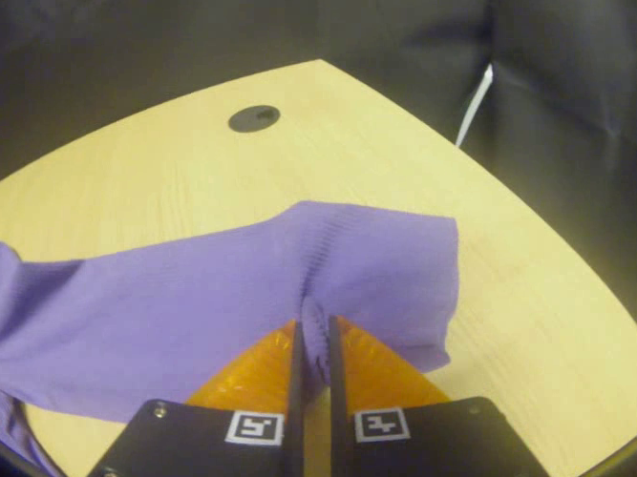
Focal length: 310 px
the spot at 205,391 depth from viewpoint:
3.4in
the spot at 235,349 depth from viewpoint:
5.7in
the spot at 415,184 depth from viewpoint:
8.1in
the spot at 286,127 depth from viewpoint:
10.4in
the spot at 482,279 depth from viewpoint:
6.3in
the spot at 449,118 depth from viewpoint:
16.9in
